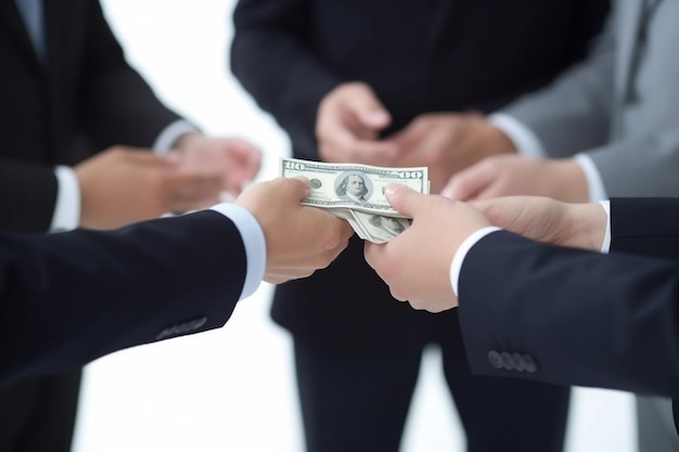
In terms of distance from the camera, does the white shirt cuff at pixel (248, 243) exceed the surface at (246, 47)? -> no
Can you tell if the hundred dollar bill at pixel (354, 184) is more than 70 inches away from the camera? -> no
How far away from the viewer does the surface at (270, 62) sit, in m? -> About 1.342 metres from the camera.
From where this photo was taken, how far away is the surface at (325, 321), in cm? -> I'd say 128.7 centimetres.
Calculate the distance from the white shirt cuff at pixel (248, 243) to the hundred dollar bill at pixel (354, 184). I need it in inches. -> It's about 5.4 inches.
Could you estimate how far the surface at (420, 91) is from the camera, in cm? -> I'd say 128.4 centimetres.
